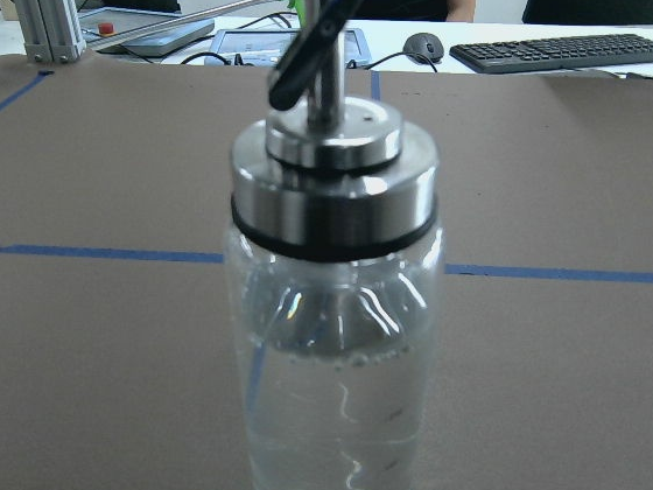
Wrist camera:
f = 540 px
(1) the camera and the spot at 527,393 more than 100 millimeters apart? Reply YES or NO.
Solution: YES
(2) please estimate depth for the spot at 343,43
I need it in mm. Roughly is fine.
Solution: around 117 millimeters
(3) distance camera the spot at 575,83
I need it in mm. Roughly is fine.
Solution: around 662 millimeters
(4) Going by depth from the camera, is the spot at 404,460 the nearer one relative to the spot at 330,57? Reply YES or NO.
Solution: NO
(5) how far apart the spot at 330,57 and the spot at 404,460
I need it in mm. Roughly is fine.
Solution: around 131 millimeters
